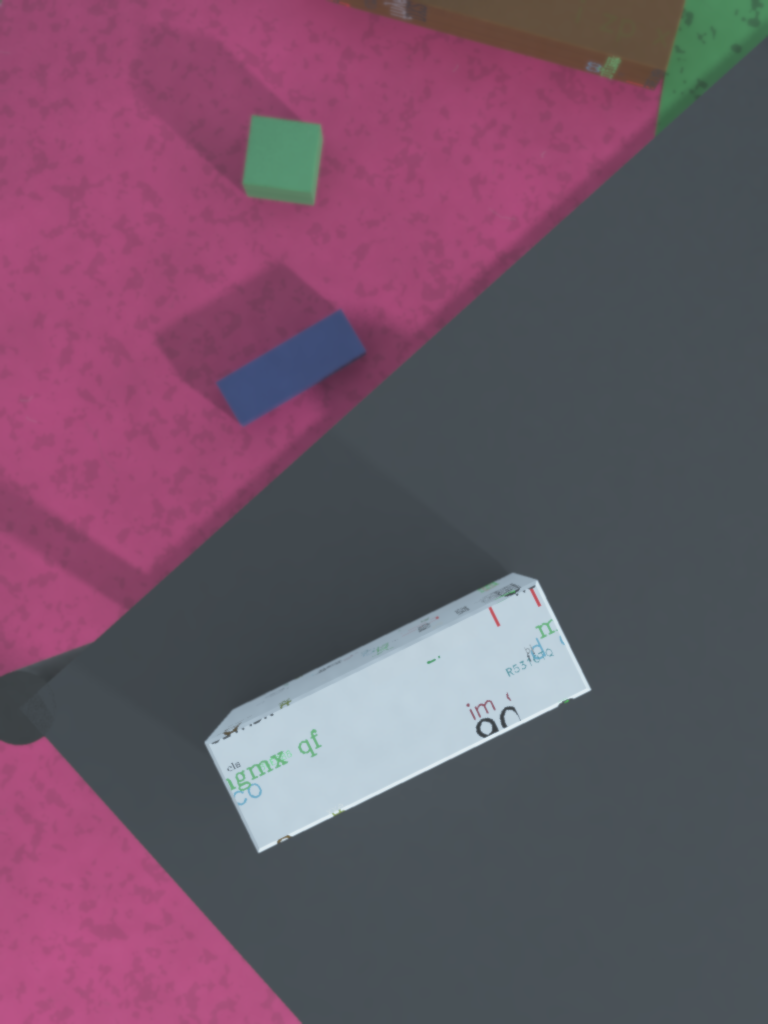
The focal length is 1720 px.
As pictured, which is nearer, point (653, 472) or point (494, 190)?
point (653, 472)

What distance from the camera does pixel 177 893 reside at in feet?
2.835

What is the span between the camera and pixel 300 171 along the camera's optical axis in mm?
835

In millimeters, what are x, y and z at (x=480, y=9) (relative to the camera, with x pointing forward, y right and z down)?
(831, 47, -243)

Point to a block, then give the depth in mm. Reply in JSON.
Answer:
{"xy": [282, 160], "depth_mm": 835}

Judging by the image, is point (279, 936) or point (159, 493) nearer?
point (279, 936)

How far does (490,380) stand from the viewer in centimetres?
46.1

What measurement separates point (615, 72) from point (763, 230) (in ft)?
1.375

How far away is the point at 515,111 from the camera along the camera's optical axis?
87.0 cm

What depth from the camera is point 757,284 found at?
462mm

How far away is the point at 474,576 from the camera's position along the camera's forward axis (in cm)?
46.1

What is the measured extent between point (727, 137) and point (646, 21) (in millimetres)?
395

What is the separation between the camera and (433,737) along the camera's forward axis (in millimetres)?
386

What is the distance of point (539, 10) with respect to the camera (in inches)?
32.71

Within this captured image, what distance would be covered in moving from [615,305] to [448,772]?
133mm

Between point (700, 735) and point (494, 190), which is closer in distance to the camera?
point (700, 735)

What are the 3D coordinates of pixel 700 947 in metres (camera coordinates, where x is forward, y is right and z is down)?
(0.459, 0.084, 0.116)

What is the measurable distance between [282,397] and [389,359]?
6.0 cm
